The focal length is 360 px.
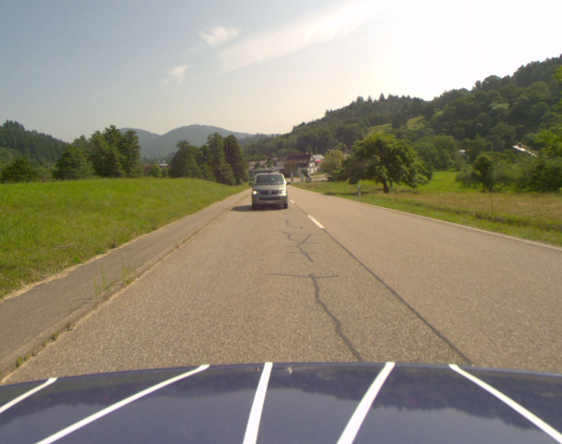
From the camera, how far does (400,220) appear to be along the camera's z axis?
13451 mm

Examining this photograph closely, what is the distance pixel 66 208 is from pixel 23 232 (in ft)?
11.2

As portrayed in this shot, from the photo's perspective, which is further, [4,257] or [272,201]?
[272,201]

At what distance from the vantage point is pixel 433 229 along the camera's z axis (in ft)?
35.7

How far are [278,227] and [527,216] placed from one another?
27.4ft

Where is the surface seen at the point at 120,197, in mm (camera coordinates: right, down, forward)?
(-6913, -1084, 15229)

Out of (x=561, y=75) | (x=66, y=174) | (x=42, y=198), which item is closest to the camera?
(x=42, y=198)

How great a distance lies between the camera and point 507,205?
14843mm

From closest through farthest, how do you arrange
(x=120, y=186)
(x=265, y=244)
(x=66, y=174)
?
(x=265, y=244)
(x=120, y=186)
(x=66, y=174)

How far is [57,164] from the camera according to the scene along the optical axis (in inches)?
2916

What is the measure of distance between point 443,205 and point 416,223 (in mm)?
6107

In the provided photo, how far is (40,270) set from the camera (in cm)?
611

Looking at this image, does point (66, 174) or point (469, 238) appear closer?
point (469, 238)

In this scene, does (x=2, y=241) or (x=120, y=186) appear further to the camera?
(x=120, y=186)

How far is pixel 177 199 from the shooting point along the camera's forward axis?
19143 mm

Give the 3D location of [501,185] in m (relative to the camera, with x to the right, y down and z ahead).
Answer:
(35.12, -6.11, 58.44)

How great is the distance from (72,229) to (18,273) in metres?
3.59

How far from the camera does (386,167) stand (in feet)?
108

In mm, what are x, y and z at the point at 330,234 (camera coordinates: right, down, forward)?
(1438, 312, 10731)

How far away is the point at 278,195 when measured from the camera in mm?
19344

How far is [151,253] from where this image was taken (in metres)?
8.16

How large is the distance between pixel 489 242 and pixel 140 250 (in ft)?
27.3

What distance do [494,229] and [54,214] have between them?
12427mm
